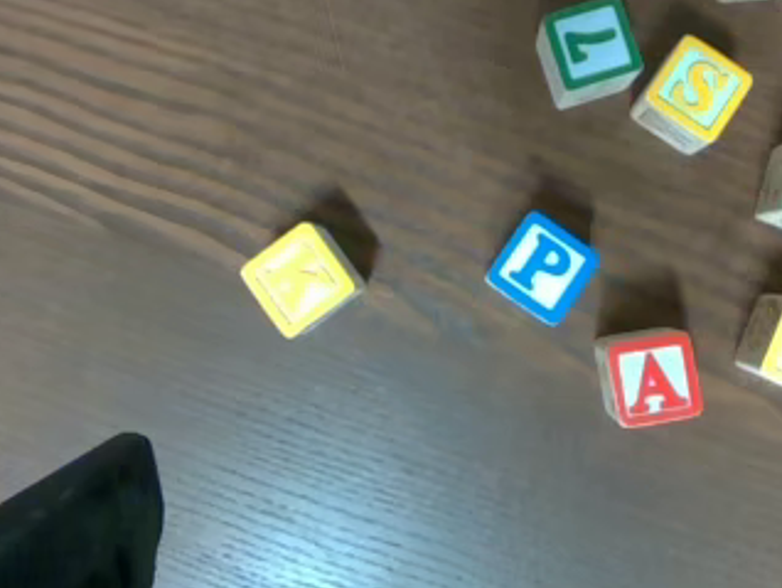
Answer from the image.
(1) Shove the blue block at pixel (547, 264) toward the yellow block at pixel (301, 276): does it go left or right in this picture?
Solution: left
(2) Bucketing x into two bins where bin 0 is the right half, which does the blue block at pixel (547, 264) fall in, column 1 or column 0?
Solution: column 0
